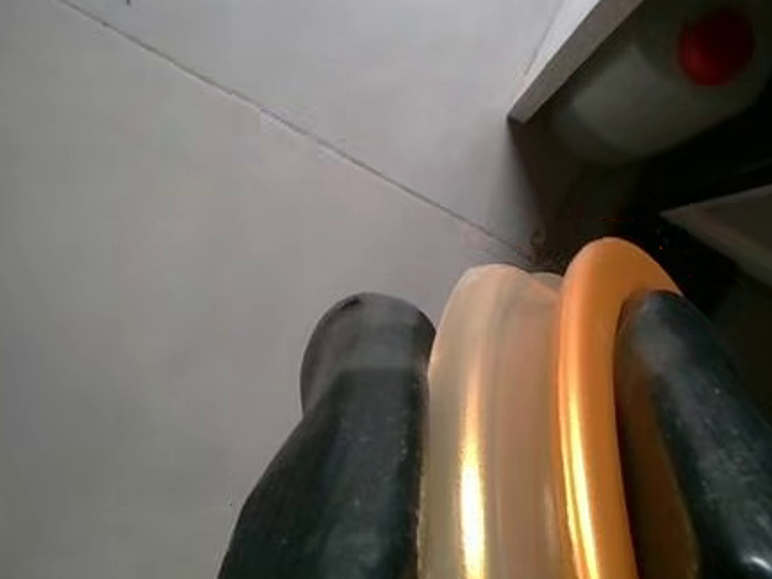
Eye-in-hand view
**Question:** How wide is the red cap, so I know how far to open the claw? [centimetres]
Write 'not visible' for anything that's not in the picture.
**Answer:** 4.1

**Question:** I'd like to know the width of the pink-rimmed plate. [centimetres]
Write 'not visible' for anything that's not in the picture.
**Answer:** not visible

